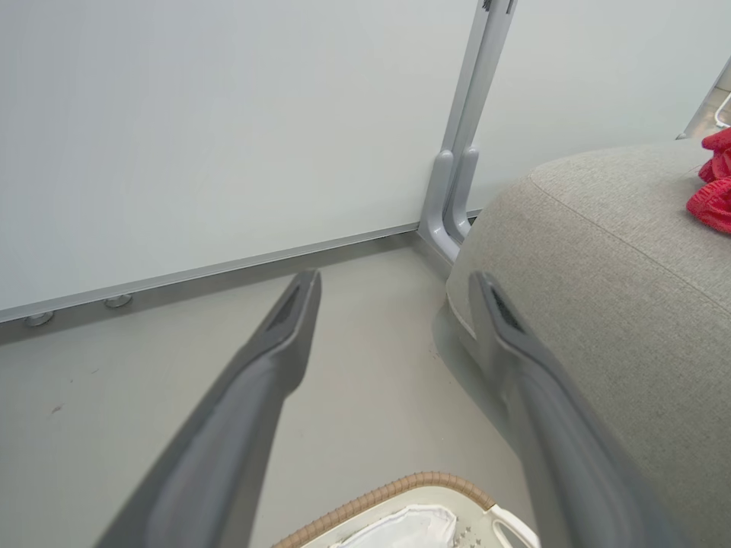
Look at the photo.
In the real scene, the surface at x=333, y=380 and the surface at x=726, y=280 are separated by 49 cm, point to point.
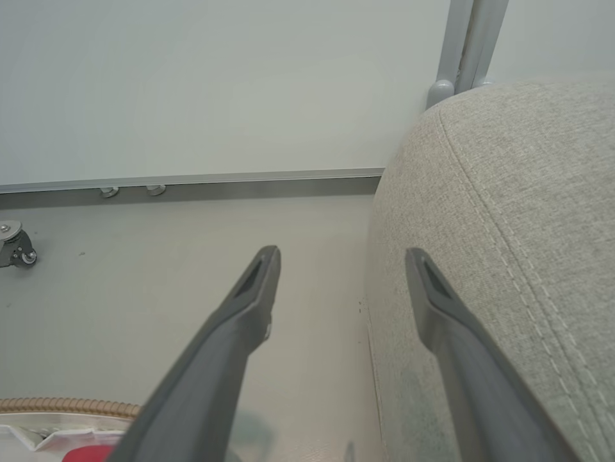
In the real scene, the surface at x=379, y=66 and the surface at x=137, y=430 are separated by 53 cm, point to point.
